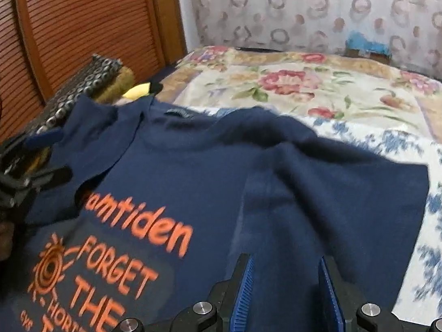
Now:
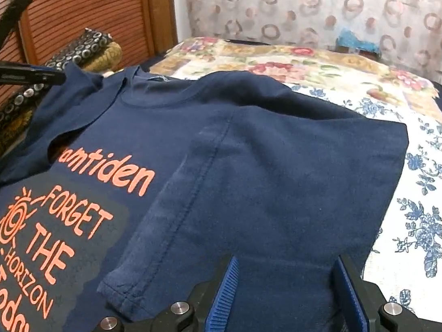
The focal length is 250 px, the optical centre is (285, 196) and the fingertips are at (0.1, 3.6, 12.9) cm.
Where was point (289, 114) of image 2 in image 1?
[315, 159]
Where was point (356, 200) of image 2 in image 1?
[385, 254]
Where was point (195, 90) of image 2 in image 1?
[218, 131]
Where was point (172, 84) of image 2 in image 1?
[192, 121]
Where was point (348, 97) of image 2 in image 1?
[370, 130]
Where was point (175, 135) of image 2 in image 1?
[205, 184]
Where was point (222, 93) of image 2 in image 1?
[245, 135]
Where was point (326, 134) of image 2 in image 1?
[355, 182]
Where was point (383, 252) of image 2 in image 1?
[404, 300]
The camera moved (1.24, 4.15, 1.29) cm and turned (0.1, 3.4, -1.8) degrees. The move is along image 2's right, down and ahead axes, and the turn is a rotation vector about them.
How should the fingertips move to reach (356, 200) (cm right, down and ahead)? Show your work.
Same point in image 1: (385, 254)
Lens distortion: too large to triangulate
Depth ~ 15.5 cm
Right of the camera = (x - centre x) * depth / focal length = (356 - 285) * 15.5 / 250 = 4.4 cm
Down from the camera = (y - centre y) * depth / focal length = (200 - 196) * 15.5 / 250 = 0.2 cm
Offset = (right, down, depth) - fingertips = (4.4, 0.2, 15.5) - (0.1, 3.6, 12.9) = (4.3, -3.4, 2.6) cm
Would closing now pinch that exact spot? no
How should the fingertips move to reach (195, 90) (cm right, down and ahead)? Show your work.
Same point in image 1: (218, 131)
Lens distortion: too large to triangulate
Depth ~ 23.7 cm
Right of the camera ~ -9.6 cm
Down from the camera ~ -11.3 cm
Offset = (right, down, depth) - fingertips = (-9.6, -11.3, 23.7) - (0.1, 3.6, 12.9) = (-9.7, -14.9, 10.8) cm
Would closing now pinch that exact spot? no
